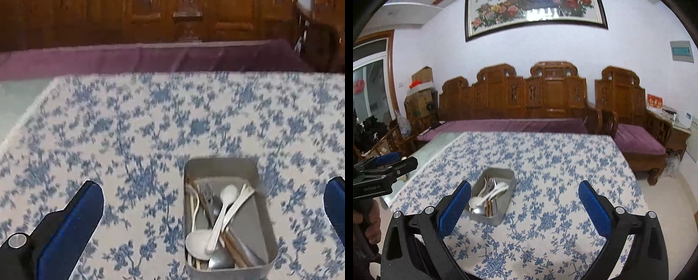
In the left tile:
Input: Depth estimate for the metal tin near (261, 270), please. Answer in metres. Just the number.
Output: 0.314
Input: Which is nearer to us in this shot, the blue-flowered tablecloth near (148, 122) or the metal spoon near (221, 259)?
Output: metal spoon
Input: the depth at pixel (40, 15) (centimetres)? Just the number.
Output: 138.9
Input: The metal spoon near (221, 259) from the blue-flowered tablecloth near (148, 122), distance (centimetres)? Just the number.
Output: 38.0
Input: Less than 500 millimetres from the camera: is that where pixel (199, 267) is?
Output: Yes.
